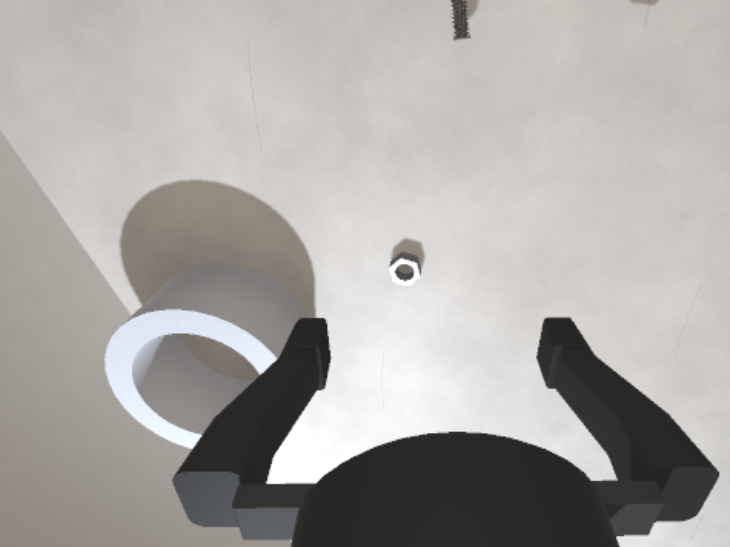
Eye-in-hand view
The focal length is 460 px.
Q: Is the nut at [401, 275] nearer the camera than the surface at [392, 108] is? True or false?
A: false
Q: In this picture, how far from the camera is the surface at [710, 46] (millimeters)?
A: Looks like 183 mm.
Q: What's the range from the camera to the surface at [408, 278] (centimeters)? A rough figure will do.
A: Roughly 26 cm from the viewpoint.
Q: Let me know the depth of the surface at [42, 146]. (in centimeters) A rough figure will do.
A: The camera is 27 cm from the surface at [42, 146].
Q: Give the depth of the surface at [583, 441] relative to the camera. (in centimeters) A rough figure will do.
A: Somewhere near 31 cm.
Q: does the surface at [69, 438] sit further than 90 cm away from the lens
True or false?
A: true
